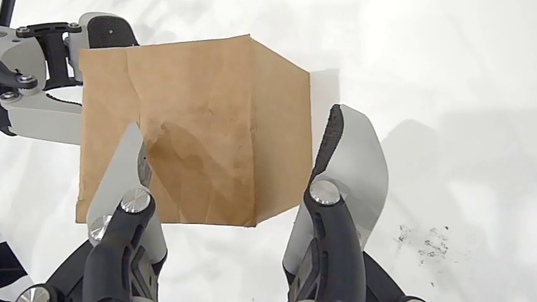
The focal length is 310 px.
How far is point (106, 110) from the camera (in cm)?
12.7
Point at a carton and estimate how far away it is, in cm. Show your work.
Position in the image: (202, 113)
Opposite edges: (194, 223), (199, 41)
Span in the image = sqrt((199 - 194)**2 + (223 - 41)**2) = 182 px
Actual span ~ 7.5 cm
Distance = focal length * actual span / span in the image = 310 * 7.5 / 182 = 12.8 cm
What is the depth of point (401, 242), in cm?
16.1
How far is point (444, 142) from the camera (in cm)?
15.2
